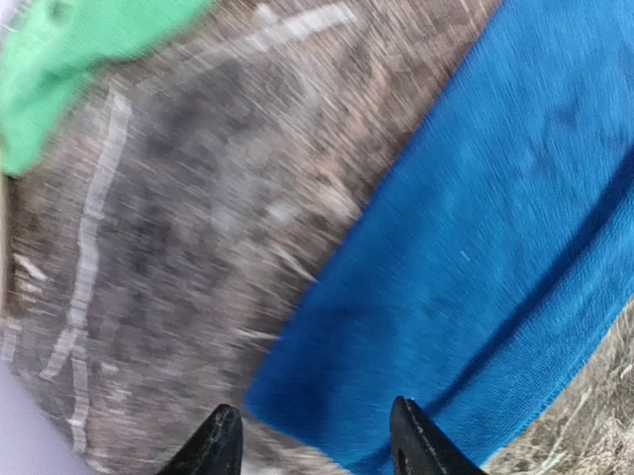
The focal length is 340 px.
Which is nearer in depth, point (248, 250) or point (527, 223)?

Point (527, 223).

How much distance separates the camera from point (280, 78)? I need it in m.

0.139 metres.

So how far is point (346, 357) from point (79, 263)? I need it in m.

0.166 metres.

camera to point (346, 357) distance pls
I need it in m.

0.136 metres.

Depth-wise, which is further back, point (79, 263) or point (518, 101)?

Point (79, 263).

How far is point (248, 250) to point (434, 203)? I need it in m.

0.080 metres.

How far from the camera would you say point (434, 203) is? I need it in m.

0.124 metres.

